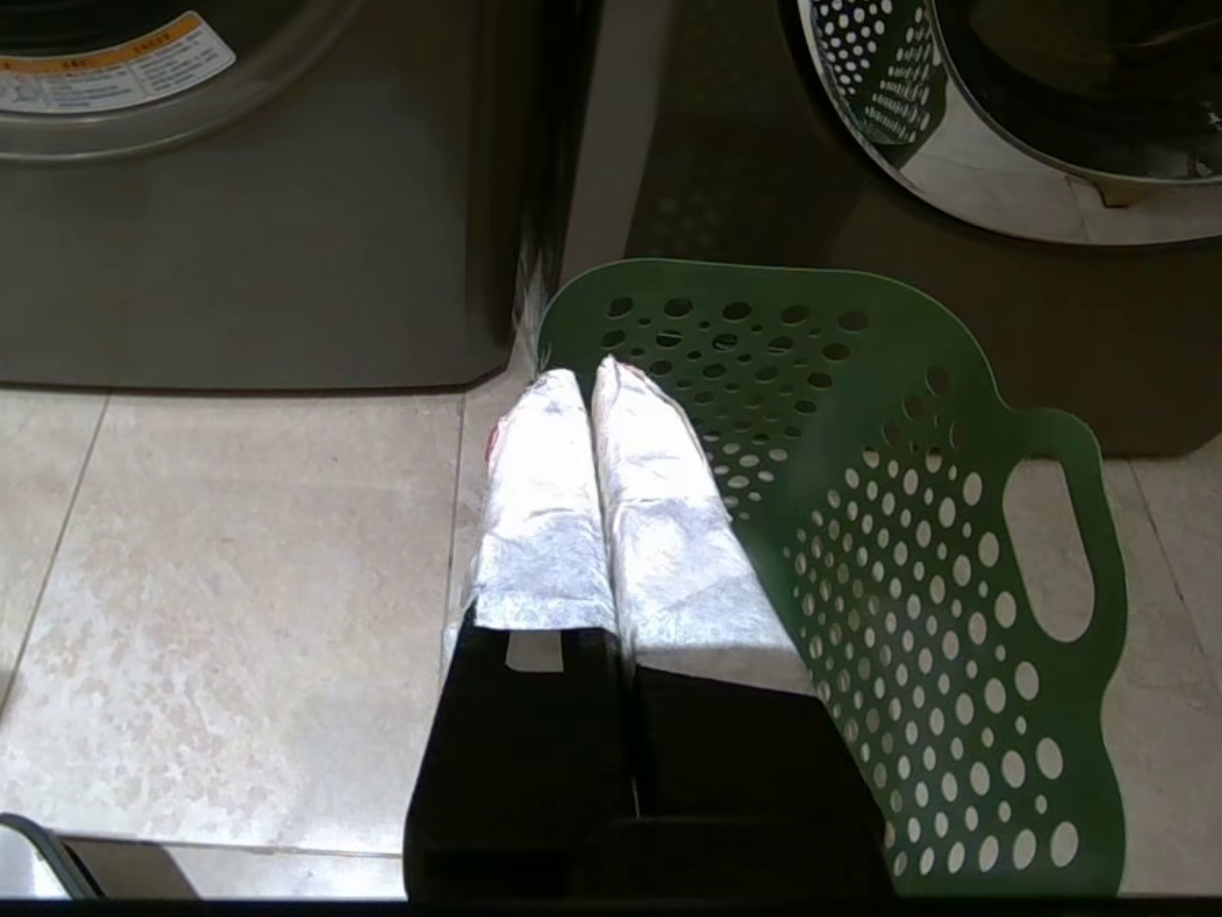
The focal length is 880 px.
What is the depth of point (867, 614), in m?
0.630
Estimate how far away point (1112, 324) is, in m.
0.688
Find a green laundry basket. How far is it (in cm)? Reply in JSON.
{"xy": [822, 370], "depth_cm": 61.7}
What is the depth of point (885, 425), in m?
0.607
